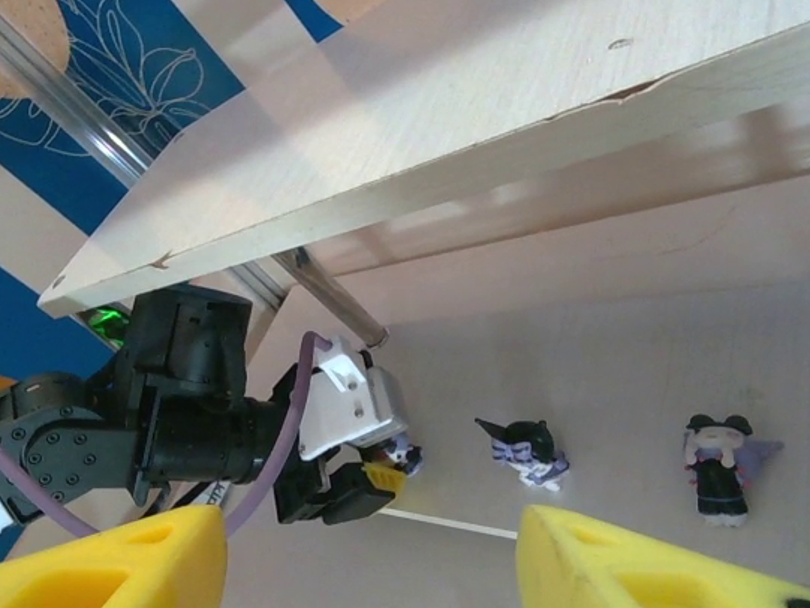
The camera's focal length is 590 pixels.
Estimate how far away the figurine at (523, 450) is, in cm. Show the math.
Real size ≈ 3.6 cm
Endpoints: (503, 462), (551, 434)
Apparent size = √((551 − 503)² + (462 − 434)²) = 56 px
Depth = focal length × real size / apparent size = 590 × 3.6 / 56 = 37.9 cm
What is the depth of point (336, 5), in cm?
56.0
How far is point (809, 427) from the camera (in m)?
0.326
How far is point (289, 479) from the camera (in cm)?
41.6
